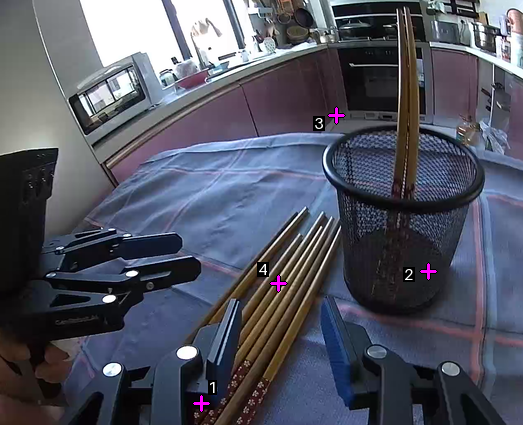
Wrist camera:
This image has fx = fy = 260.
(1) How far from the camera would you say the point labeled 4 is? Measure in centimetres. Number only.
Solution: 19.2
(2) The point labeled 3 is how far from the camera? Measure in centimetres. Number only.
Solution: 229.0
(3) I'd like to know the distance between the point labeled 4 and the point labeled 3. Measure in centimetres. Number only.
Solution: 243.9
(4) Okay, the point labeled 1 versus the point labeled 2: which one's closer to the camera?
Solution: point labeled 1
